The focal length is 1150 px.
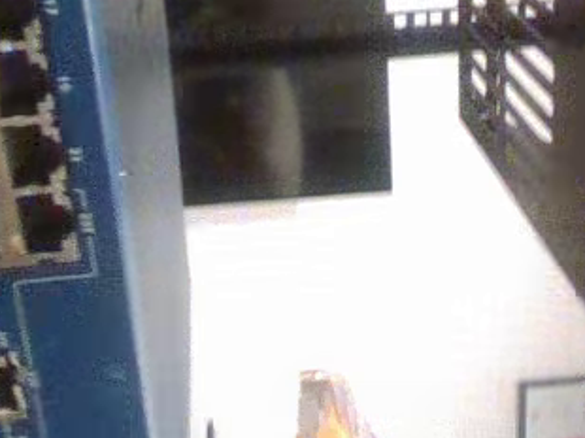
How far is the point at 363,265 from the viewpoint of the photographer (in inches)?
115.78

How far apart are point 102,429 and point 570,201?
0.252 metres

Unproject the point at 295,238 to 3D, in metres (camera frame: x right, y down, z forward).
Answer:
(0.007, 0.050, 2.899)

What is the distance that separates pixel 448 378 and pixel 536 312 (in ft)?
0.994

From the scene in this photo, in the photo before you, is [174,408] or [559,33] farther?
[559,33]

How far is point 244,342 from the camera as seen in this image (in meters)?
3.002

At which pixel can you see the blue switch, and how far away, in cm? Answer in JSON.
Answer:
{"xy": [91, 382], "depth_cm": 24.1}

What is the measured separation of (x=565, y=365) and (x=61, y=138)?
3.095 metres

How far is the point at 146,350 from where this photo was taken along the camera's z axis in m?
0.243

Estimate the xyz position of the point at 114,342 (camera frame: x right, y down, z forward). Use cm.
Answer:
(-3.7, 2.6, 23.8)

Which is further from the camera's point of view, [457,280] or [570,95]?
[457,280]

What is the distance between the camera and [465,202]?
2.907 meters

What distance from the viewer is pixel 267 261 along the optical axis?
9.559 feet

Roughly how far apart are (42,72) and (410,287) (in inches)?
109.93

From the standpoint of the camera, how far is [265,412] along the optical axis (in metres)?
3.118

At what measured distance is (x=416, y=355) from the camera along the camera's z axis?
3.070 m

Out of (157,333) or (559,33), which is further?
(559,33)

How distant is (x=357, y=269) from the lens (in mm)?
2944
